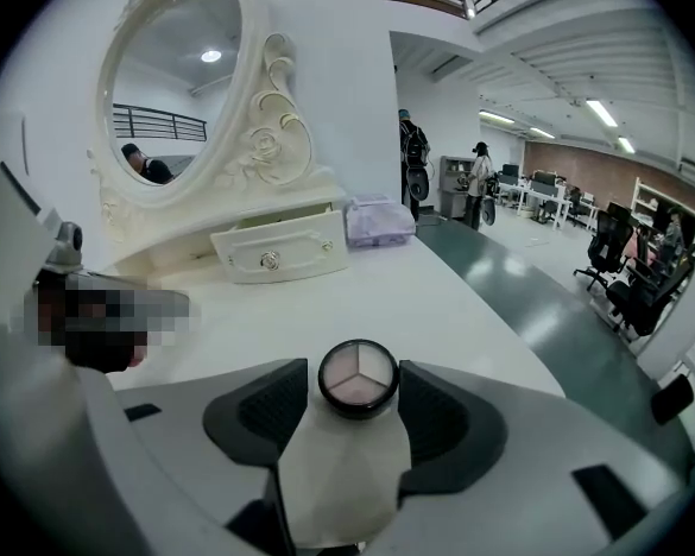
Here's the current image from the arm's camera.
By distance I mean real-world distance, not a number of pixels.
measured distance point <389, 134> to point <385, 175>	9.0 cm
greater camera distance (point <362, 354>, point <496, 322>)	Point <496, 322>
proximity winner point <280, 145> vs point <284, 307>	Point <284, 307>
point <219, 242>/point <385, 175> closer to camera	Point <219, 242>
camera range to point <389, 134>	31.7 cm
